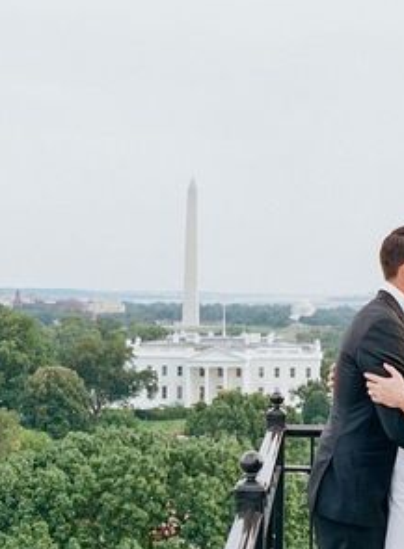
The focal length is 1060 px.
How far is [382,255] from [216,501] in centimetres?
1654

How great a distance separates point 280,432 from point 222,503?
1617cm

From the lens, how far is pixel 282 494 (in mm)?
3840

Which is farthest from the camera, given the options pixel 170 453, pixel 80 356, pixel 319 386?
pixel 80 356

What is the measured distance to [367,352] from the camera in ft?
10.2

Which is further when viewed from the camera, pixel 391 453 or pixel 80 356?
pixel 80 356

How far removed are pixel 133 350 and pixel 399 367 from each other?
76.3 metres

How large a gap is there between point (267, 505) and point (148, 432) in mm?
18327

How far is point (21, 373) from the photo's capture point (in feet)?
226

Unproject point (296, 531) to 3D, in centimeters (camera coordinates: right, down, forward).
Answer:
(174, 471, 1932)

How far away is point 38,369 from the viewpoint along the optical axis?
214ft

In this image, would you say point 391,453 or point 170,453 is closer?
point 391,453

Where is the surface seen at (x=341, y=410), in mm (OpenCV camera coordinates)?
(429, 419, 3241)

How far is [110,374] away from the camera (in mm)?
73521

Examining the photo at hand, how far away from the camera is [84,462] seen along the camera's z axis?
737 inches

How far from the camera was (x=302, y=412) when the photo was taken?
5648cm

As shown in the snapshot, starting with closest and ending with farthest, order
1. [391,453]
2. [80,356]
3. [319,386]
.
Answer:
1. [391,453]
2. [319,386]
3. [80,356]

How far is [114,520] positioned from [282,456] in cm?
1456

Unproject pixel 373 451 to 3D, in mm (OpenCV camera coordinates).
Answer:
(521, 539, 3210)

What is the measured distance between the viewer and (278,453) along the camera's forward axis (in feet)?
11.7

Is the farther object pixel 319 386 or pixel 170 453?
pixel 319 386

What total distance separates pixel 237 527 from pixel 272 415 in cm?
161

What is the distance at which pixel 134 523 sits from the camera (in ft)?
58.2
